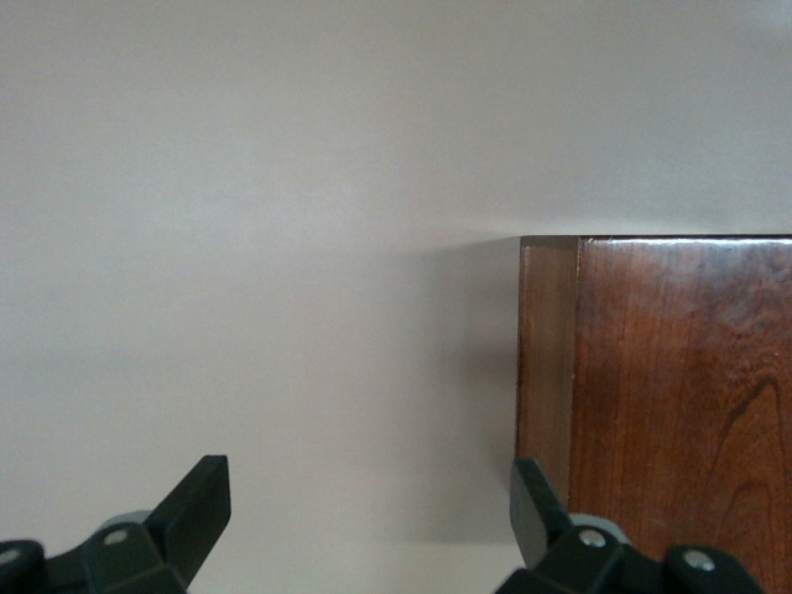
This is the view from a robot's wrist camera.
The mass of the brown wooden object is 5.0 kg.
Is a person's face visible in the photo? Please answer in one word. No
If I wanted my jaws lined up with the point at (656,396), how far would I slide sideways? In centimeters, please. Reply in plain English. Should be 21.9 cm right.
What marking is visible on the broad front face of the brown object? It shows a dark wood grain with curved, arching lines.
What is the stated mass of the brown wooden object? 5.0 kg
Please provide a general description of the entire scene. A glossy reddish-brown wooden object with a squared corner stands at the right against a plain, pale background. Two black gripper fingers with metal screws extend into view from the bottom edge. A soft shadow falls on the pale surface to the left of the wooden object.
